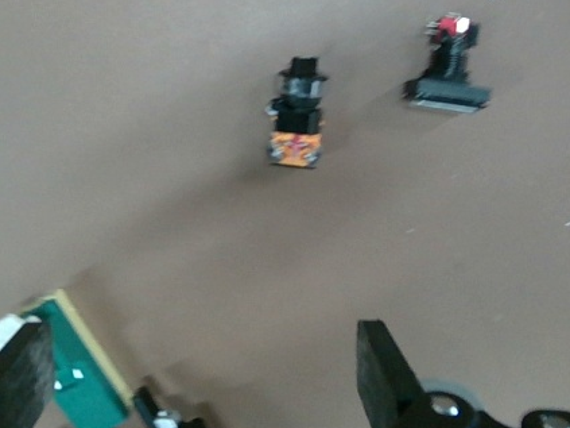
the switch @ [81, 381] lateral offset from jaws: left by 11.4 cm
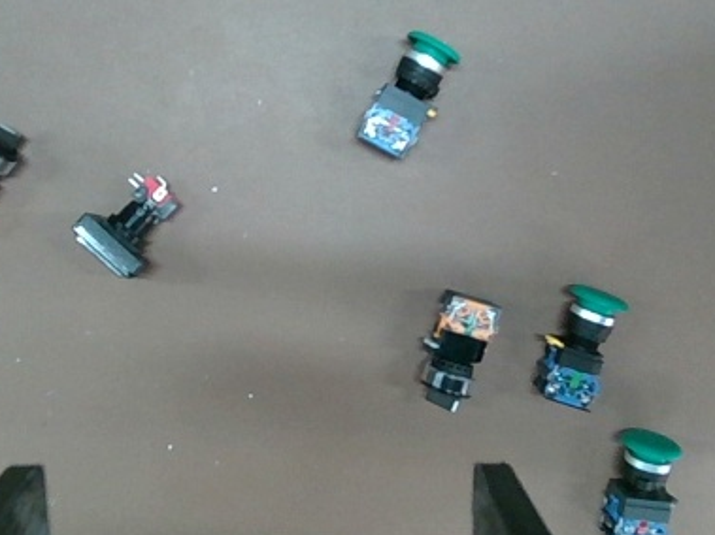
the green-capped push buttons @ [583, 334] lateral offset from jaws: right by 19.7 cm
